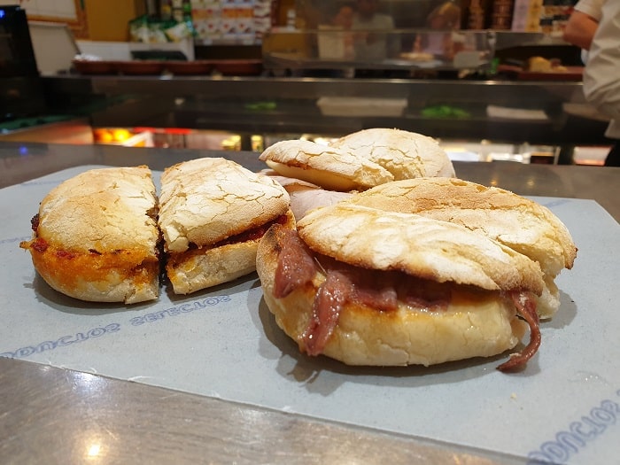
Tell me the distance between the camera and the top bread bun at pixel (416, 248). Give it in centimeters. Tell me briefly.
Around 23.4 cm.

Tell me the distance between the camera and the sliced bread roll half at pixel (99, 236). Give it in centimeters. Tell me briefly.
Around 28.2 cm.

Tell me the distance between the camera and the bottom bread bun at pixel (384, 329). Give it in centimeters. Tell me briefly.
Around 23.0 cm.

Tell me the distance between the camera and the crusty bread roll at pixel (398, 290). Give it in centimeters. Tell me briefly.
Around 23.9 cm.

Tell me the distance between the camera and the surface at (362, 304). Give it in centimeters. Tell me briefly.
Around 23.4 cm.

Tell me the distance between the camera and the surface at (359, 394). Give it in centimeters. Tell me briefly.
Around 22.4 cm.

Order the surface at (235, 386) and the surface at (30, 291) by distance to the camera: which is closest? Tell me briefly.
Looks like the surface at (235, 386).

